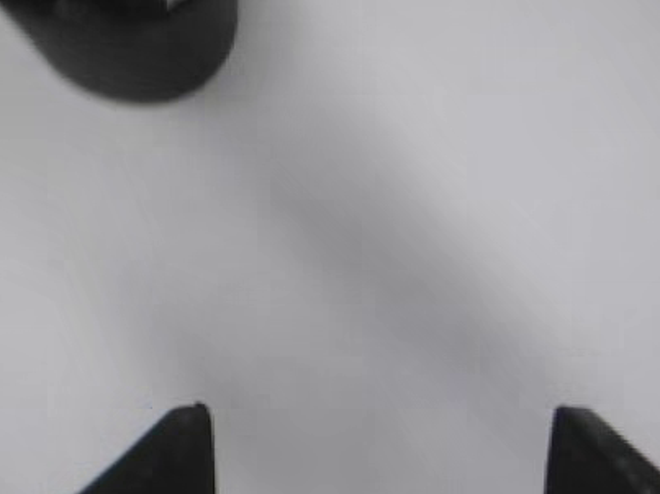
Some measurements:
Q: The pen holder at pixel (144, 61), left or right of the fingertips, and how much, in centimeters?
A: Roughly 6.6 centimeters left for the pen holder at pixel (144, 61).
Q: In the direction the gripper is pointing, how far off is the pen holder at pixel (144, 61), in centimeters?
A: 13.8 centimeters in the pointing direction.
